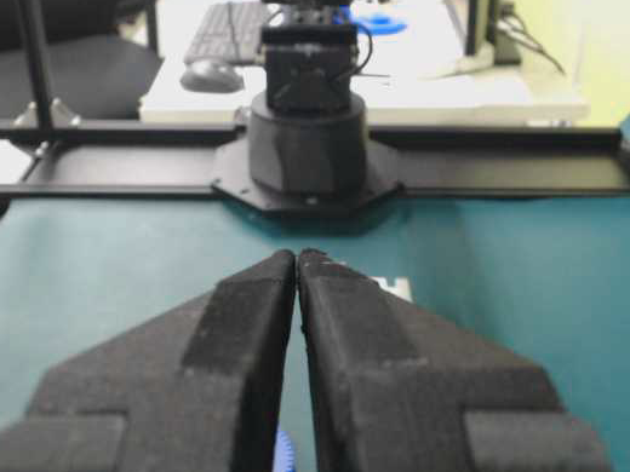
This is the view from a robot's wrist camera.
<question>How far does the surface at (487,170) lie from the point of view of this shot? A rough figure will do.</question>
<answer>80 cm</answer>
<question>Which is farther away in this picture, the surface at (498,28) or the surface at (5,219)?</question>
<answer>the surface at (498,28)</answer>
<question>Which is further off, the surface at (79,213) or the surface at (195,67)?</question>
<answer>the surface at (195,67)</answer>
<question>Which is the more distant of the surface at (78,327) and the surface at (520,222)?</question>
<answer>the surface at (520,222)</answer>
